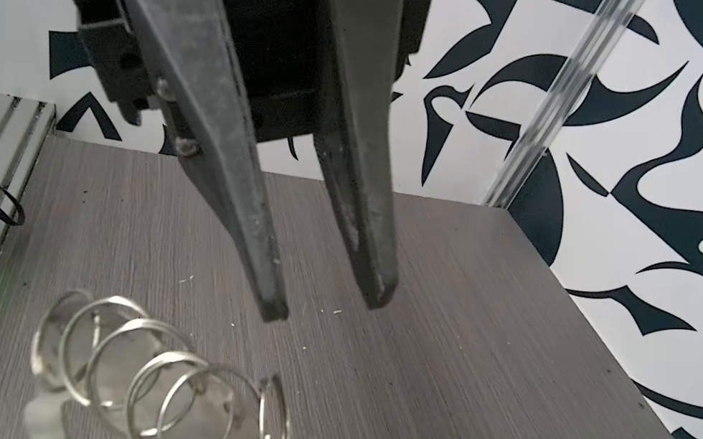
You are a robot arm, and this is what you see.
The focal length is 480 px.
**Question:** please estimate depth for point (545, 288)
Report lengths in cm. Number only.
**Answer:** 70.7

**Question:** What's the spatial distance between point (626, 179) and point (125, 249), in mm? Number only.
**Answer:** 657

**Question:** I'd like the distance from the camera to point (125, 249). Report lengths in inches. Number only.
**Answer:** 18.6

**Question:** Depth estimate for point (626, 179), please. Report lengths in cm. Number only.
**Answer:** 71.2

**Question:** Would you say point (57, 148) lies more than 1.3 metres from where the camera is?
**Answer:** no

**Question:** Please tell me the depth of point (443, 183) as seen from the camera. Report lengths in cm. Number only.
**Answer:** 87.8

